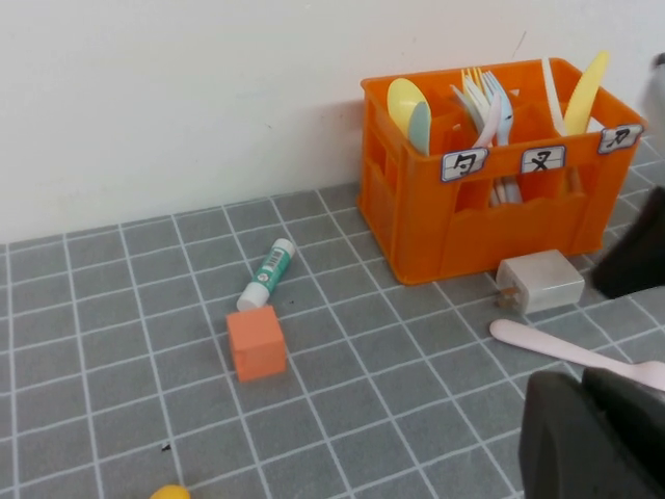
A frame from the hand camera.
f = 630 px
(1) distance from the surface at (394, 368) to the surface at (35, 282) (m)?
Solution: 0.319 m
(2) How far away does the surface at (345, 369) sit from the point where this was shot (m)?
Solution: 0.483 m
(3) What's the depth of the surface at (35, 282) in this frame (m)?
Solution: 0.552 m
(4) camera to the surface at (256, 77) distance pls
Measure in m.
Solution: 0.578 m
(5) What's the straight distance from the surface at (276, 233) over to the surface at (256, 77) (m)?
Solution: 0.147 m
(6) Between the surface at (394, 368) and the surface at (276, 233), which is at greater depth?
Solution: the surface at (276, 233)
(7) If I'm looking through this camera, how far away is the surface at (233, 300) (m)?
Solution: 0.538 m
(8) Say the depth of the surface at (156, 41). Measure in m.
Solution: 0.528 m
